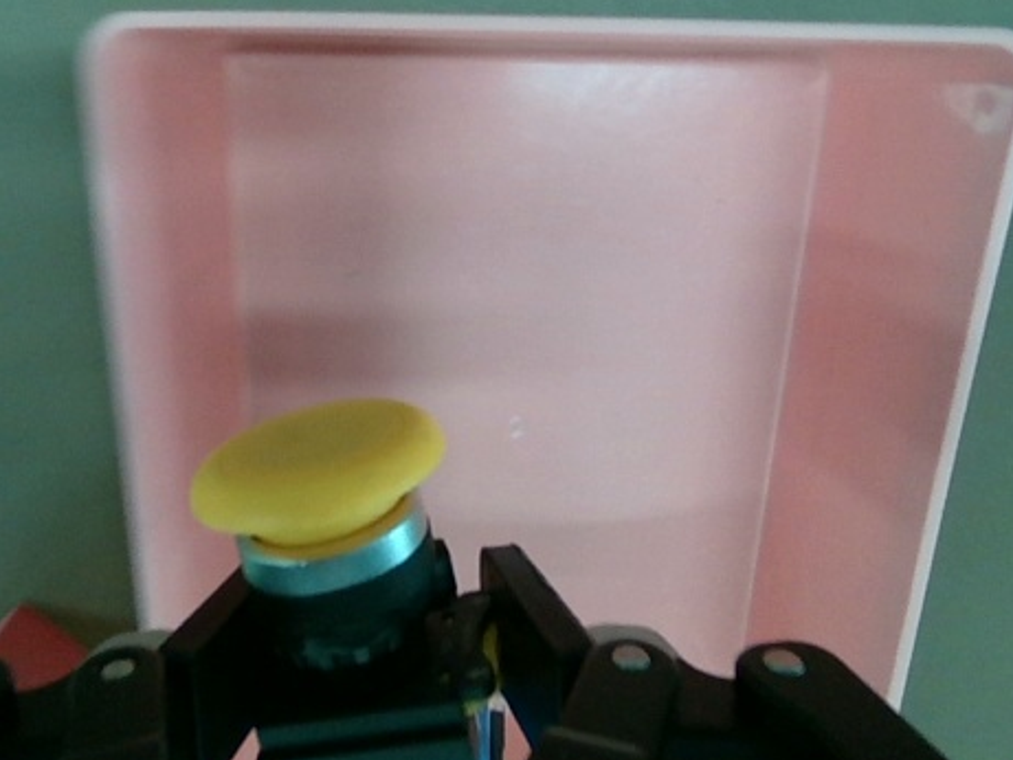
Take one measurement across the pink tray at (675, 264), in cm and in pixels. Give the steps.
Physical size ≈ 23.9 cm
Opposite edges: (113, 342), (972, 366)
Apparent size = √((972 − 113)² + (366 − 342)²) = 859 px
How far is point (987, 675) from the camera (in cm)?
38.9
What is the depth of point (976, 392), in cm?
34.6
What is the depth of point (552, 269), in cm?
32.7
